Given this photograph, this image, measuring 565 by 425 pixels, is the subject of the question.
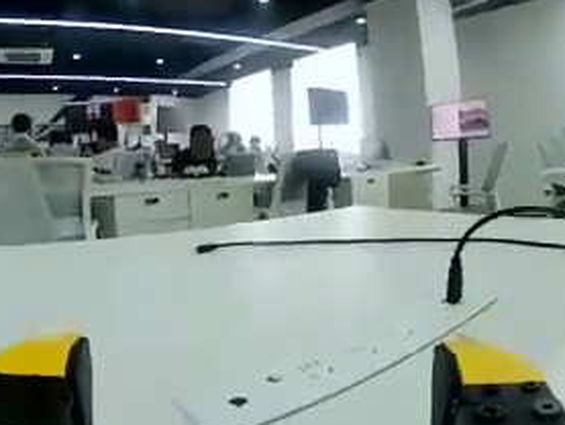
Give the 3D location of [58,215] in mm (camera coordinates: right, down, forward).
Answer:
(-1055, 47, 1850)

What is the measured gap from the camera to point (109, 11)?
446.3 cm

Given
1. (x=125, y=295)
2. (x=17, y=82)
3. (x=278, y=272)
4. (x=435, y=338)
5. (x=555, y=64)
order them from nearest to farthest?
(x=435, y=338)
(x=125, y=295)
(x=278, y=272)
(x=555, y=64)
(x=17, y=82)

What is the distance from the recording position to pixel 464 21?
4.939 metres

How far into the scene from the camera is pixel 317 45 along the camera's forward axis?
19.965 feet

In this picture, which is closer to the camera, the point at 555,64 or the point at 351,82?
the point at 555,64

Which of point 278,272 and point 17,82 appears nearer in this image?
point 278,272

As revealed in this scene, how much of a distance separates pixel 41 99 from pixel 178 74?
206.7 cm

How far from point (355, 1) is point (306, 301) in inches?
200.91

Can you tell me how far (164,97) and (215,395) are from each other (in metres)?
6.206

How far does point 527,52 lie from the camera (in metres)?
4.304

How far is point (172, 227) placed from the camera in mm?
2229

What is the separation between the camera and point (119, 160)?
118.94 inches

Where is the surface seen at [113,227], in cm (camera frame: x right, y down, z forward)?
(-85.0, 9.7, 206.7)

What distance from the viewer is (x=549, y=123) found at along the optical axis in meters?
4.229

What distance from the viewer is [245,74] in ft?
20.667

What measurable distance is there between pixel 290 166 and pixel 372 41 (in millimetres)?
2691

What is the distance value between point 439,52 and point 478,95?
1320 mm

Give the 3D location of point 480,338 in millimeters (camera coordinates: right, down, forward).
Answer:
(153, 102, 302)

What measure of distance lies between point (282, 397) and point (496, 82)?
17.973 ft

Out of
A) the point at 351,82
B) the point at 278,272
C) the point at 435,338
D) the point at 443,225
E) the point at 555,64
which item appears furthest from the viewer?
the point at 351,82

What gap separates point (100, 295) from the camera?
43.5 cm

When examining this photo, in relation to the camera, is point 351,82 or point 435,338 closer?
point 435,338
